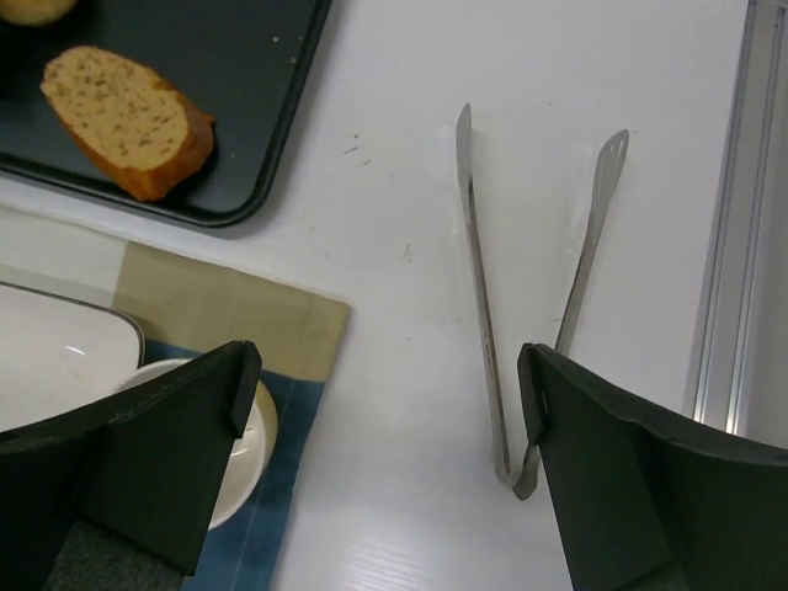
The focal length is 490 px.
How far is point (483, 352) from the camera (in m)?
0.35
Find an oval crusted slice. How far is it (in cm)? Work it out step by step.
Position in the image: (124, 117)
Endpoints: (53, 60), (192, 174)
Size in the image = √((192 - 53)² + (174 - 60)²) = 180 px
True size ≈ 11.6 cm
Distance = focal length × true size / size in the image = 490 × 11.6 / 180 = 31.6 cm
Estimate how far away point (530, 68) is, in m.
0.38
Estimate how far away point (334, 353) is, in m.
0.32
